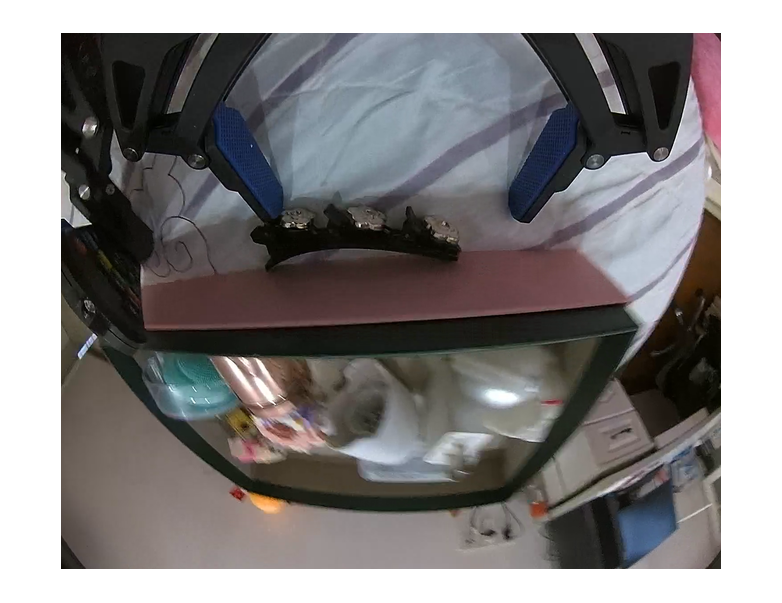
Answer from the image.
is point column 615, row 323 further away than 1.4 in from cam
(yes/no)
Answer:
Yes.
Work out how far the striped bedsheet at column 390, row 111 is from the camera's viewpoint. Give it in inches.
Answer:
~3.4 in.
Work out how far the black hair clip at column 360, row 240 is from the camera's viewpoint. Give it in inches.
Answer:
~4.3 in.
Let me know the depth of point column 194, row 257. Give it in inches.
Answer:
~4.8 in.
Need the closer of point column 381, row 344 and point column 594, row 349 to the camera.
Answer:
Point column 381, row 344.
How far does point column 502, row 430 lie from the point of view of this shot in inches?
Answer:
~4.8 in.
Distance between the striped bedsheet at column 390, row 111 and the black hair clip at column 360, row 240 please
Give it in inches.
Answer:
~2.1 in.
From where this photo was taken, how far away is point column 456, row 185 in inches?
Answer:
~4.0 in.
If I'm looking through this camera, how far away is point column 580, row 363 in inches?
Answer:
~4.3 in.
